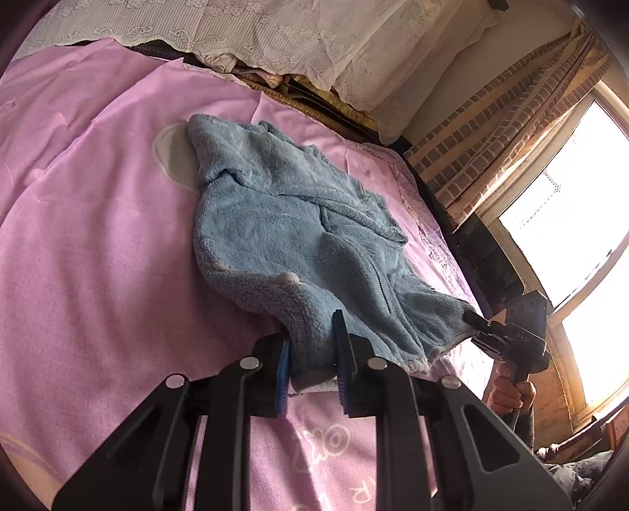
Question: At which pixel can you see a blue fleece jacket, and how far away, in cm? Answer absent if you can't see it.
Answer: (283, 220), 24.7 cm

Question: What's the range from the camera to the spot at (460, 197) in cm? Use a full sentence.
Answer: Measured from the camera, the spot at (460, 197) is 65.9 cm away.

